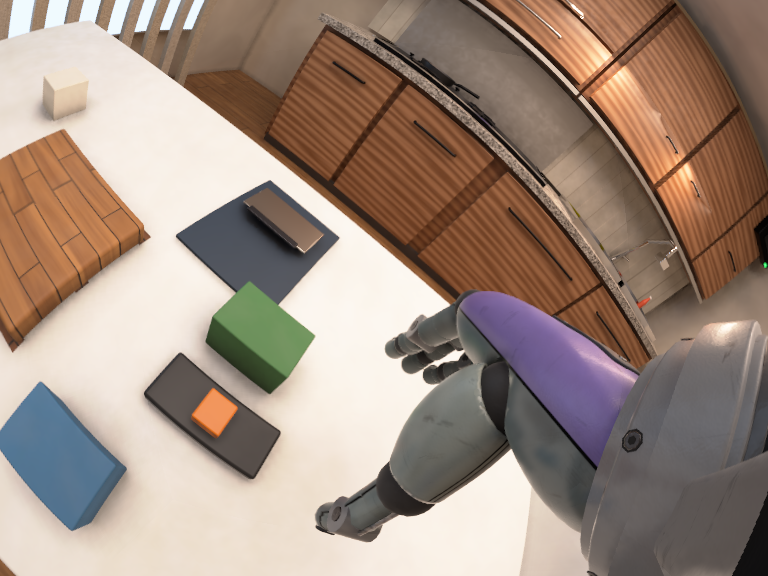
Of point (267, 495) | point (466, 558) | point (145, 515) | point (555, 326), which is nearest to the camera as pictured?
point (555, 326)

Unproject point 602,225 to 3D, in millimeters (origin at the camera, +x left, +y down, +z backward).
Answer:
(-1660, -475, -1944)

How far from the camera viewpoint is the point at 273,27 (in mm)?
1920

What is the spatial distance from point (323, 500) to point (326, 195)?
5.976 feet

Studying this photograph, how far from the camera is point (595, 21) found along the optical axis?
3.196ft

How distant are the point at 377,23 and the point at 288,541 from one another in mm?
2516

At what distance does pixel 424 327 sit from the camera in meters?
0.156

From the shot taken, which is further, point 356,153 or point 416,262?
point 416,262

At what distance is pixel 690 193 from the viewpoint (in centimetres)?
125.9

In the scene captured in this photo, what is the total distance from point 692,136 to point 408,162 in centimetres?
185.1

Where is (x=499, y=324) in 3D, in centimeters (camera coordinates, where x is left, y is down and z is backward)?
(-3.5, 1.1, -9.1)

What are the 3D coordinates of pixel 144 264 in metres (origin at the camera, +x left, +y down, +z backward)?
(0.275, -0.027, -0.285)

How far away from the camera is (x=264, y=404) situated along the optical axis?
295 millimetres

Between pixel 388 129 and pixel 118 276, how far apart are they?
160.0 cm

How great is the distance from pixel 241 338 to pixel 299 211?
0.925ft

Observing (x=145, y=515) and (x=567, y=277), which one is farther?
(x=567, y=277)

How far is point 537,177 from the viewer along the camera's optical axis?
150.9cm

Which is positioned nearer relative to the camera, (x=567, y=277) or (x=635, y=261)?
(x=567, y=277)

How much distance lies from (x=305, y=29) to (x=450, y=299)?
8.048ft

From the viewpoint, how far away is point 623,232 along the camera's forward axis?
190.0 cm

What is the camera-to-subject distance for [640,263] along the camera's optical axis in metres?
1.963

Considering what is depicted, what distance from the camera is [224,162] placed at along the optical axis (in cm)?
44.9

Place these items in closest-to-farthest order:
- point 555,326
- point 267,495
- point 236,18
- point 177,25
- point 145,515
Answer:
point 555,326
point 145,515
point 267,495
point 177,25
point 236,18
